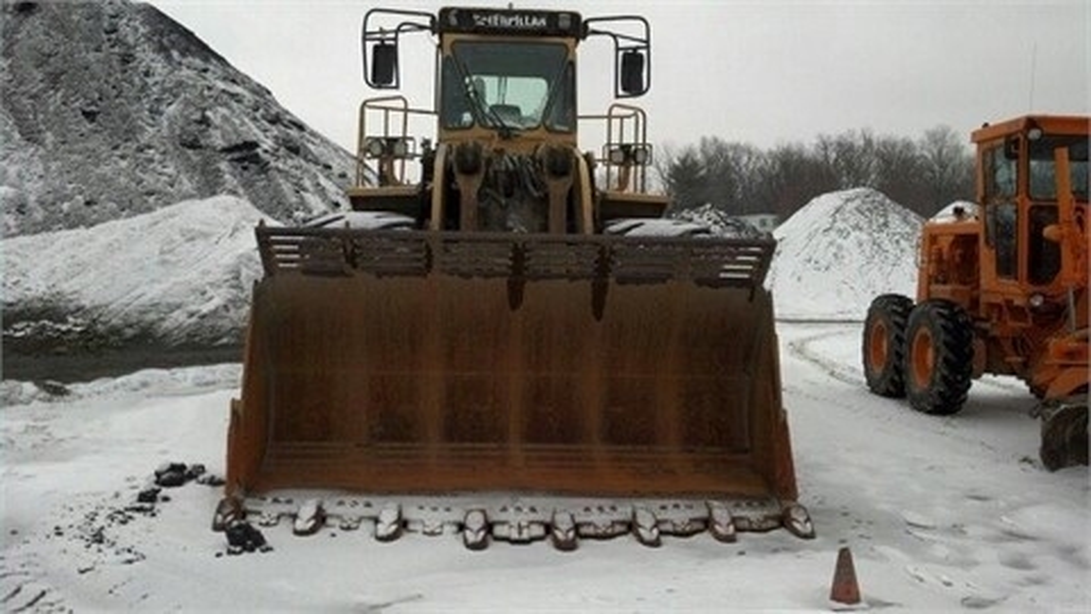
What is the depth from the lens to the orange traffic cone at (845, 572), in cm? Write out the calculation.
Edge pixels: (845, 546), (845, 604)
Real span across the line of sight ≈ 23.5 cm
Span in the image = 604 - 546 = 58 px
Focal length ≈ 1200 px
Depth = focal length * real span / span in the image = 1200 * 23.5 / 58 = 486.2 cm
